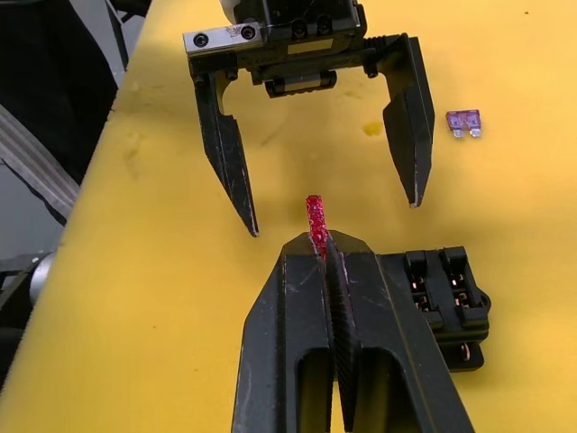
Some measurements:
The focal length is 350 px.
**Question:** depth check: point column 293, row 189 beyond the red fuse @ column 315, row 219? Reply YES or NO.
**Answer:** YES

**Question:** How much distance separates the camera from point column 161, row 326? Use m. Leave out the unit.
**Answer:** 0.17

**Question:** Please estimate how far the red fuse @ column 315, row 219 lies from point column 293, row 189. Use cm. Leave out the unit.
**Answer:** 9

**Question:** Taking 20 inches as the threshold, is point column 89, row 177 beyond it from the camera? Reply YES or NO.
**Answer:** NO

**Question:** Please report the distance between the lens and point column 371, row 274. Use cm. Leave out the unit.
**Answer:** 7

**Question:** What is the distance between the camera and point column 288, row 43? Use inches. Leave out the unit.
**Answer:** 6

